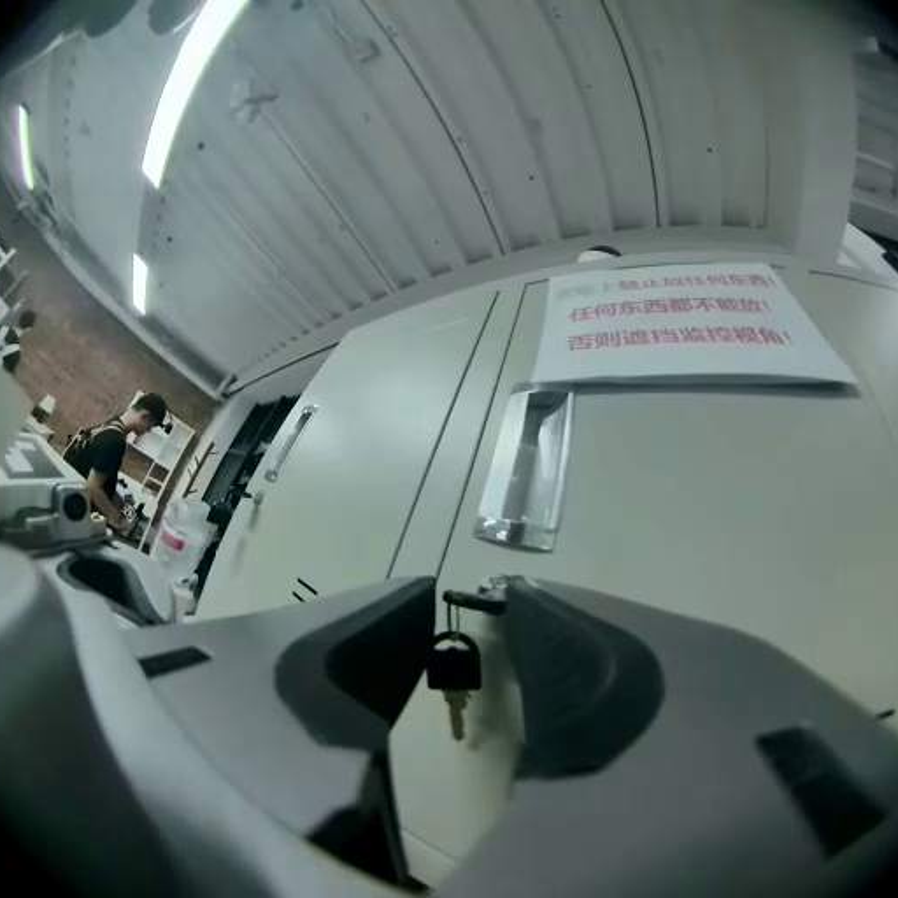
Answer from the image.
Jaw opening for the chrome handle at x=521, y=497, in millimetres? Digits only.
42
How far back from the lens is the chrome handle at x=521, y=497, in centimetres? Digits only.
13.6
